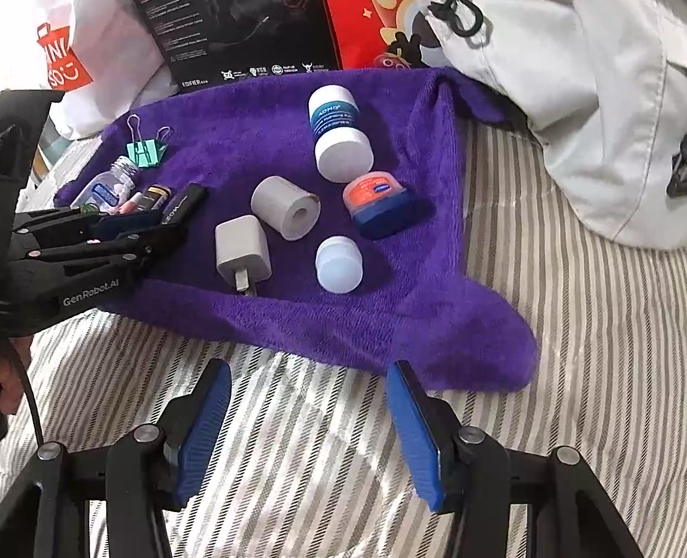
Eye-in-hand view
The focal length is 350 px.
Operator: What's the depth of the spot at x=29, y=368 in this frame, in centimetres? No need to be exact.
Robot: 19 centimetres
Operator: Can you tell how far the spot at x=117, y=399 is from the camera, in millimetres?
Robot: 172 millimetres
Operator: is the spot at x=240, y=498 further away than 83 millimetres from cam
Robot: yes
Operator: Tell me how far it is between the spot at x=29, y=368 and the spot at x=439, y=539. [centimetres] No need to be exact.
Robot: 32 centimetres
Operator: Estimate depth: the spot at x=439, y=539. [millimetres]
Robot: 117 millimetres
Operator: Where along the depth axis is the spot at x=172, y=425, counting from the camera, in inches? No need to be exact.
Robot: 3 inches
